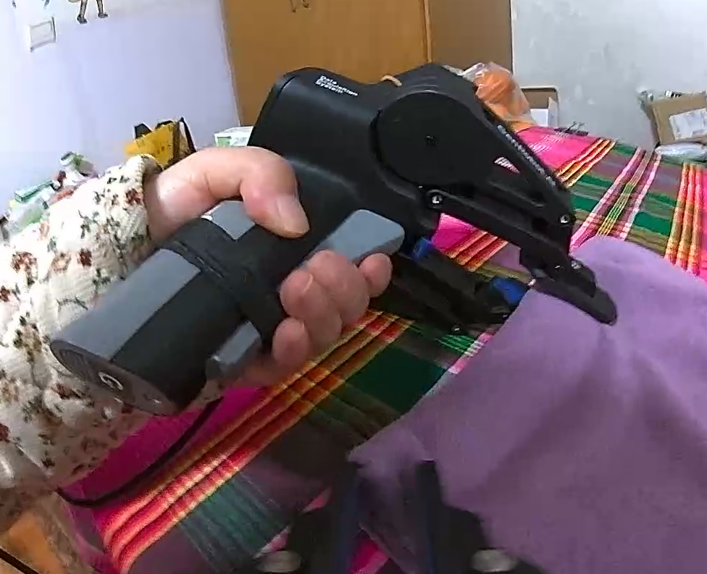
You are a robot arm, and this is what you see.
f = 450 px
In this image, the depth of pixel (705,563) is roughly 94mm.
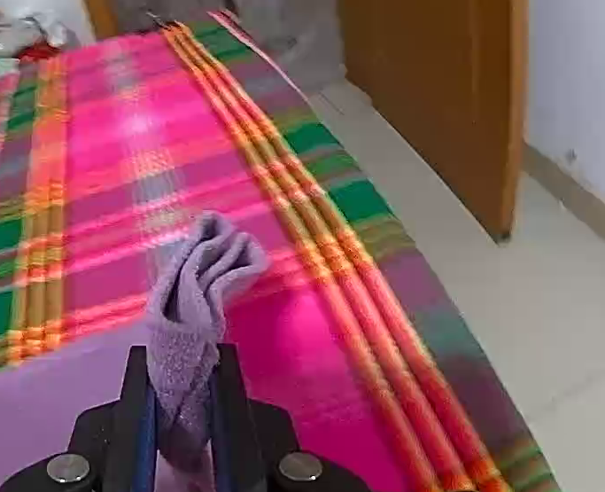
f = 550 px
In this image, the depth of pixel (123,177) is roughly 336mm.
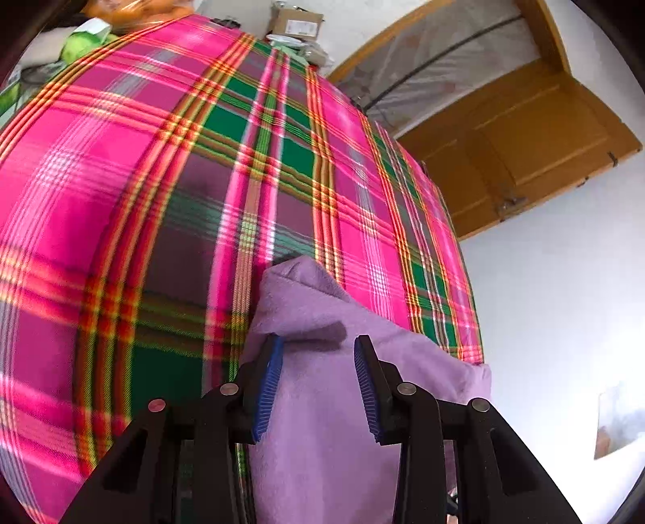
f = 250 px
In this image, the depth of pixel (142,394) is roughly 82mm.
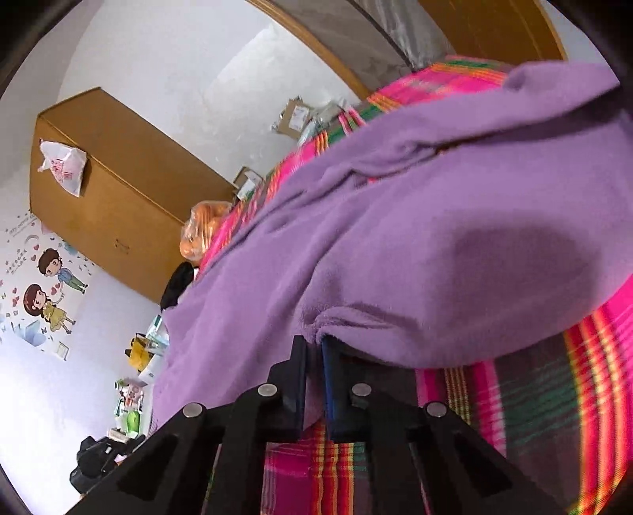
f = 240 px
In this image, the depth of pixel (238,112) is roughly 1099mm.
